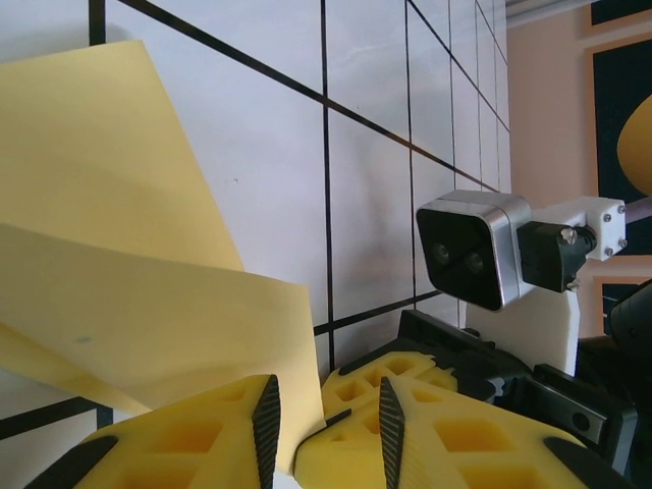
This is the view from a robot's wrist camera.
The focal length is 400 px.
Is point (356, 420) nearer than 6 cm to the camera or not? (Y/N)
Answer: N
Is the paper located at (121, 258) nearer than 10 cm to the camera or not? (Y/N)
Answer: Y
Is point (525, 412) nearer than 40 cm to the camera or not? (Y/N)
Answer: Y
